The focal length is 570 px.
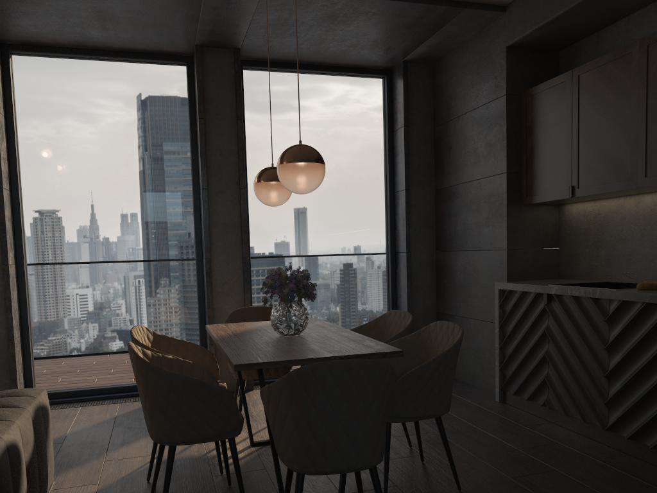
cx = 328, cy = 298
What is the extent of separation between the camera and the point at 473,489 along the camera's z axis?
2.89 m

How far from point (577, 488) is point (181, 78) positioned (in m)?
4.47

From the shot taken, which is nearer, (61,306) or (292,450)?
(292,450)

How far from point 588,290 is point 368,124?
2.94m

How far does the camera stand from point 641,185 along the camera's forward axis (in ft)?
11.1

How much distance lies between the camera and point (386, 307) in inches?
228

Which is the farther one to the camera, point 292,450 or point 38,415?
point 38,415

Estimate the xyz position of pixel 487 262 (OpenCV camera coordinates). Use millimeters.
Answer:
(1329, -303, 4742)

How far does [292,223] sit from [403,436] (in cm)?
250

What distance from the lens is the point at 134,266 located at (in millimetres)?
5059

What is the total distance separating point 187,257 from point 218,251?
1.22ft

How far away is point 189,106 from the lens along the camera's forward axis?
506cm

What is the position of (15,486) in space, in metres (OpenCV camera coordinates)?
(-1.19, 0.71, 2.15)

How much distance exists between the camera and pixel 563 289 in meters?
3.70

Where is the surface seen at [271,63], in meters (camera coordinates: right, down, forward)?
(-0.53, -2.18, 5.25)

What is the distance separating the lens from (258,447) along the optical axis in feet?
11.9

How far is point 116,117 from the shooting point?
493 cm

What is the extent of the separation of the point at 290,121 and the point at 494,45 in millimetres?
1918

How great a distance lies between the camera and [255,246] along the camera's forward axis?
536 cm

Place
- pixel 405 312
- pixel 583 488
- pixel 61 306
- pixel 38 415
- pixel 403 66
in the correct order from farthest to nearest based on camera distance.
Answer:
1. pixel 403 66
2. pixel 61 306
3. pixel 405 312
4. pixel 583 488
5. pixel 38 415

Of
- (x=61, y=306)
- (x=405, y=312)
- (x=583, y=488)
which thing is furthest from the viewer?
(x=61, y=306)

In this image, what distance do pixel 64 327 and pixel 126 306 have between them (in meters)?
0.54

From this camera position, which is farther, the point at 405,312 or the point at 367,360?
the point at 405,312
